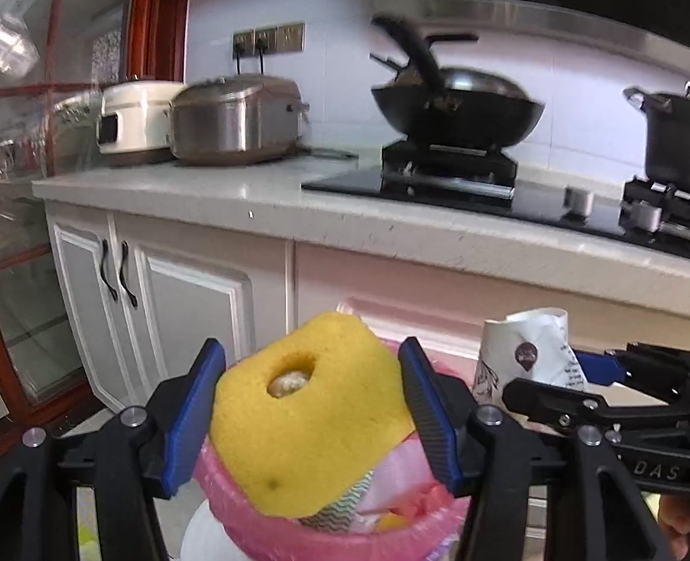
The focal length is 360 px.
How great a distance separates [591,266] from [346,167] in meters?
0.531

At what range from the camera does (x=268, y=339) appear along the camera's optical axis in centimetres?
48.8

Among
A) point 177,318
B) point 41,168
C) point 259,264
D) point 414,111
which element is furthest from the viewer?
point 41,168

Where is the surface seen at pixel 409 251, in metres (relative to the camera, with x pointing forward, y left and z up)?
(0.335, -0.060, 0.026)

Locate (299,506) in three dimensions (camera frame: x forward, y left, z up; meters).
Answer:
(0.100, 0.013, -0.073)

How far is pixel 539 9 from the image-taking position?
53.3 centimetres

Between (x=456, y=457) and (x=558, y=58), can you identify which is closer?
(x=456, y=457)

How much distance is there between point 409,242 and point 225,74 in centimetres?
100.1

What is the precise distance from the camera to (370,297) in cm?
40.1

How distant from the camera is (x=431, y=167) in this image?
20.92 inches

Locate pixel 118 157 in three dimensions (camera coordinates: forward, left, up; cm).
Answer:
(75.2, 57.0, 30.9)

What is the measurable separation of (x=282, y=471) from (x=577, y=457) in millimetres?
82

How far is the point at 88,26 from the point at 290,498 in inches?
53.23

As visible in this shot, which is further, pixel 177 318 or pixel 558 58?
pixel 558 58

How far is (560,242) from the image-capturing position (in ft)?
0.946

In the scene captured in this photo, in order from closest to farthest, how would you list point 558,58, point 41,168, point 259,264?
point 259,264, point 558,58, point 41,168

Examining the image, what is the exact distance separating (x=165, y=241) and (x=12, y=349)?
2.764ft

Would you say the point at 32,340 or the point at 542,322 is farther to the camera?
the point at 32,340

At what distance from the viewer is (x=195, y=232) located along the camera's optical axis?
47.1 cm

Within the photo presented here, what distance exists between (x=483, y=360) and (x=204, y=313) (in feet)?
1.471

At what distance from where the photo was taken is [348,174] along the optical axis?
1.829 ft

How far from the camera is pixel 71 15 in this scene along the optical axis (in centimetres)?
65.6

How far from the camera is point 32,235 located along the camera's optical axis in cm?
79.2
